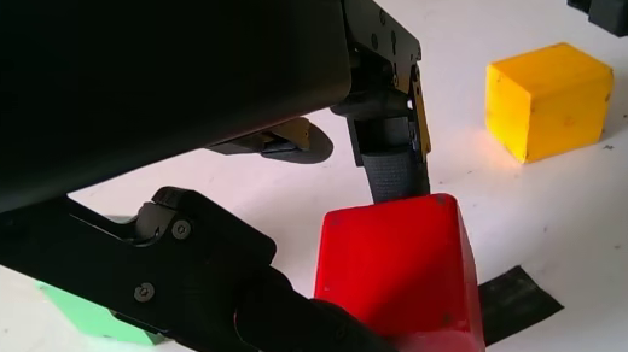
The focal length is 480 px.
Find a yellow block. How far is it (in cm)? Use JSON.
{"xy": [550, 92], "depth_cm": 23.9}
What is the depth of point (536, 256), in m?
0.22
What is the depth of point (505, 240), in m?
0.23
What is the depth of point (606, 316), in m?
0.20
